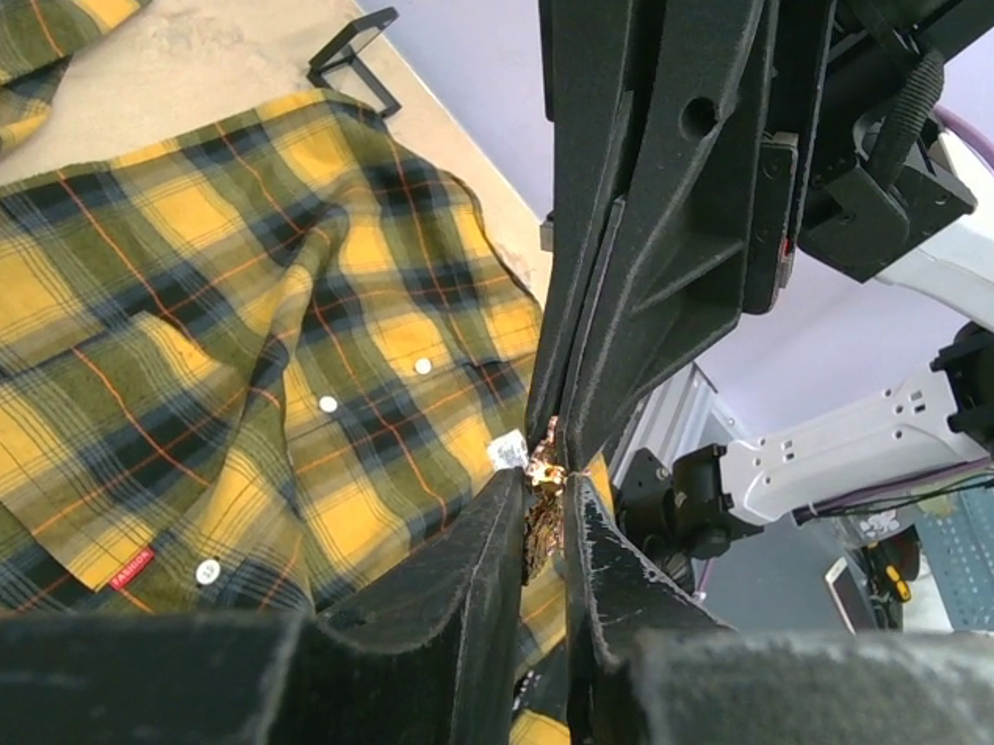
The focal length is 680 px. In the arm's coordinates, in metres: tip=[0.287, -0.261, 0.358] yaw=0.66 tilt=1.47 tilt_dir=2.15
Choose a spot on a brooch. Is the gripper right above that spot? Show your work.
Brooch: pixel (542, 457)
Spot straight below the gripper: (136, 684)
Gap right in the picture ≈ -0.007 m (measured in the arm's xy plane; from this camera angle, the point appears right of the landing spot)
Gap up in the picture ≈ 0.001 m
Picture right, in the arm's axes = (cos(yaw), sin(yaw)) = (cos(0.66), sin(0.66)) = (0.790, 0.613)
Picture up, in the arm's axes = (-sin(yaw), cos(yaw)) = (-0.613, 0.790)
Move = gap right · picture right + gap up · picture up = -0.007 · (0.790, 0.613) + 0.001 · (-0.613, 0.790) = (-0.006, -0.004) m
Target = tip + move = (0.287, -0.261) + (-0.006, -0.004) = (0.281, -0.265) m
Length of the move = √((-0.006)² + (-0.004)²) = 0.007 m
Lined up (within 0.02 m)? 0.007 < 0.02, so yes
